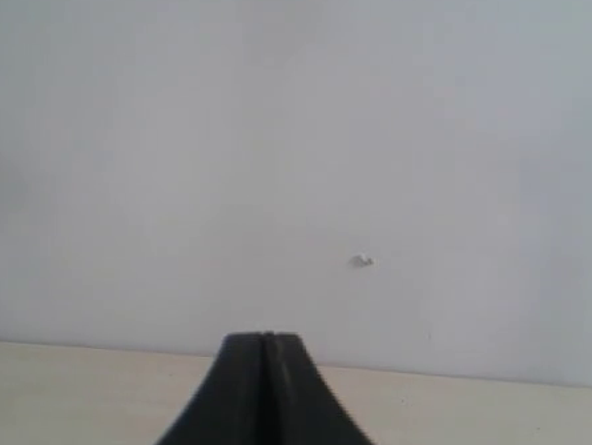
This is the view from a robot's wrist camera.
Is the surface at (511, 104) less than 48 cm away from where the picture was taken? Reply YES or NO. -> NO.
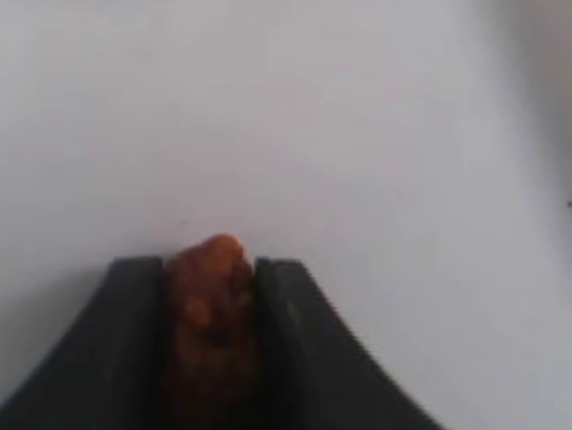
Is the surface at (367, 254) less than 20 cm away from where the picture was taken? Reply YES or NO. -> YES.
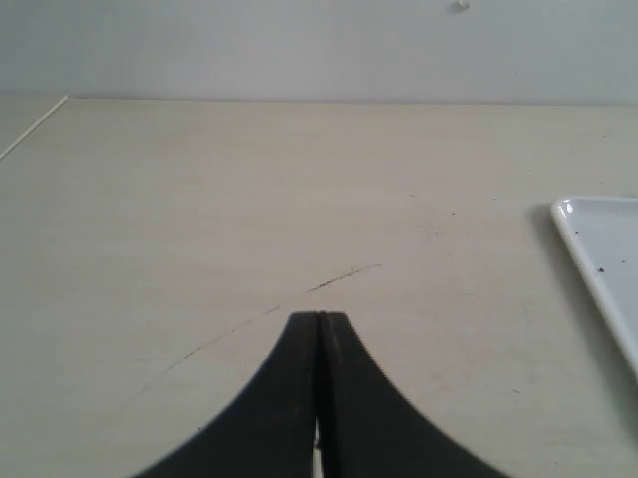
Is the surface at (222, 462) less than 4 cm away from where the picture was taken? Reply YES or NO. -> NO.
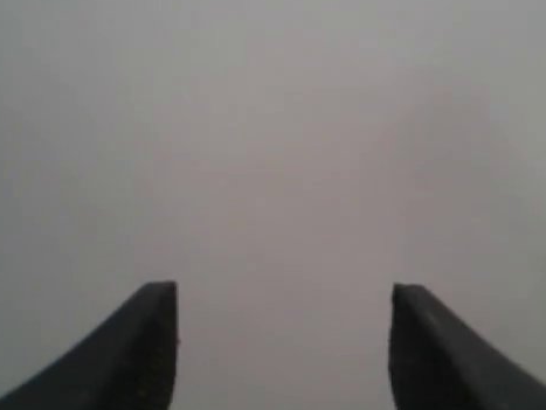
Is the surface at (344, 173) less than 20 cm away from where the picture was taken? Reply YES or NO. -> NO.
